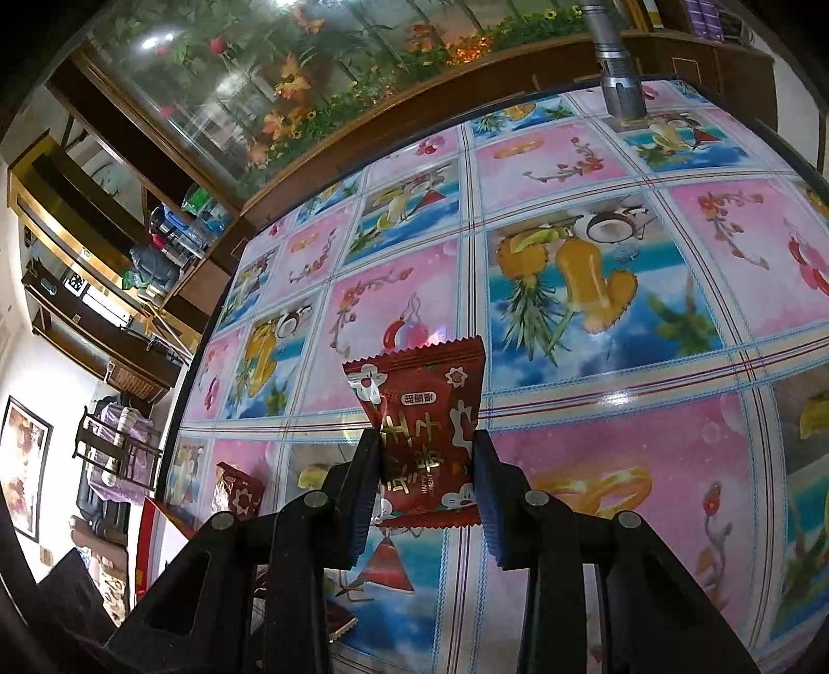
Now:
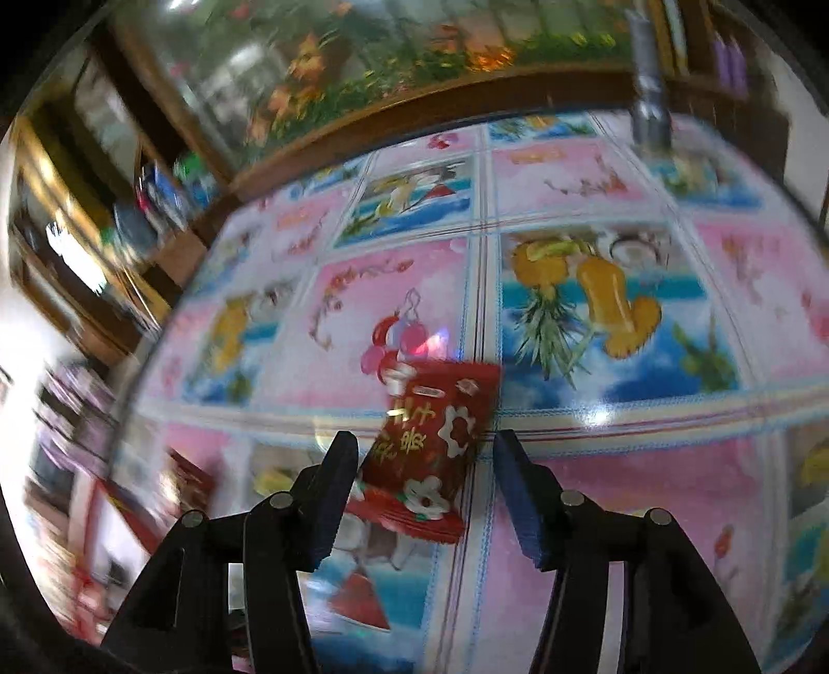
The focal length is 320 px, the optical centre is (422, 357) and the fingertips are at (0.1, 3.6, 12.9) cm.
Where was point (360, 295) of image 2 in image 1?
[370, 306]
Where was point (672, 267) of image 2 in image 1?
[648, 237]
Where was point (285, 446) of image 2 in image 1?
[319, 444]
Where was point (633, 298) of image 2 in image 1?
[609, 274]
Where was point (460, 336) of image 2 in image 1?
[455, 332]
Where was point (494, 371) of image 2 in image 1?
[482, 358]
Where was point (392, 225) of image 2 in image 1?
[393, 237]
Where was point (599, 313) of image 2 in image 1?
[576, 293]
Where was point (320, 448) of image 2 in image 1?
[350, 443]
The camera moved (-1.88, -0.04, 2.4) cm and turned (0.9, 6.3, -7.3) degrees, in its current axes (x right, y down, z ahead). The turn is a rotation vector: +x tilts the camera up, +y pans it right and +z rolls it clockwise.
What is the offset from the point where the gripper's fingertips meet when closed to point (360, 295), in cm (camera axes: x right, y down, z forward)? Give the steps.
In image 1: (370, 306)
Lens distortion: small
Corrected for the turn = (370, 306) rotated by (-0.9, -6.3, 7.3) degrees = (340, 301)
Disparity in x = 340 - 360 = -20 px
Pixels from centre = 340 - 422 = -82 px
Depth = (focal length * move right - pixels from centre * move ahead) / disparity = (320 * (-1.88) - (-82) * 2.4) / (-20) = (-601.6 - (-196.8)) / (-20) = -404.8 / (-20) = 20.2 cm
Right of the camera = (x - centre x) * depth / focal length = (360 - 422) * 20.2 / 320 = -3.9 cm
Down from the camera = (y - centre y) * depth / focal length = (295 - 357) * 20.2 / 320 = -3.9 cm
Offset = (right, down, depth) - fingertips = (-3.9, -3.9, 20.2) - (0.1, 3.6, 12.9) = (-4.0, -7.5, 7.3) cm
Between the fingers? no
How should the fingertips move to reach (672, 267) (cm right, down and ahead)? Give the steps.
In image 1: (648, 237)
Lens distortion: too large to triangulate
Depth by eye ≈ 13.9 cm
Right of the camera ≈ 14.6 cm
Down from the camera ≈ -5.2 cm
Offset = (right, down, depth) - fingertips = (14.6, -5.2, 13.9) - (0.1, 3.6, 12.9) = (14.5, -8.8, 1.0) cm
Between the fingers? no
